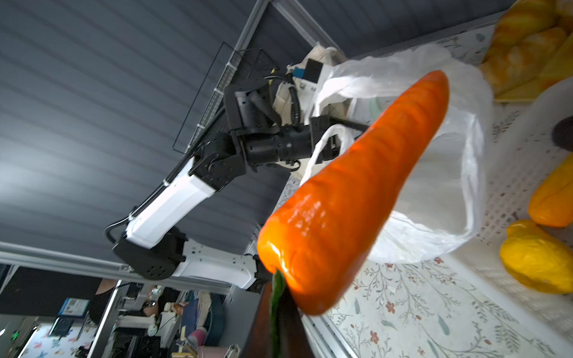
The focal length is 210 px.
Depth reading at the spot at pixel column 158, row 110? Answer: 630 millimeters
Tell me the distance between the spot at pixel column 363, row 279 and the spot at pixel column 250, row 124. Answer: 398 millimeters
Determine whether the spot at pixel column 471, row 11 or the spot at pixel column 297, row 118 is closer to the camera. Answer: The spot at pixel column 297, row 118
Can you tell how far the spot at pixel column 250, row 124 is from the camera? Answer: 300 millimeters
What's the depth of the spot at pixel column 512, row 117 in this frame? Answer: 374 millimeters
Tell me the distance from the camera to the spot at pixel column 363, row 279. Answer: 470 millimeters
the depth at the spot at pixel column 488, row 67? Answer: 385 millimeters
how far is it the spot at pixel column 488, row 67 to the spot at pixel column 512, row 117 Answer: 94 millimeters
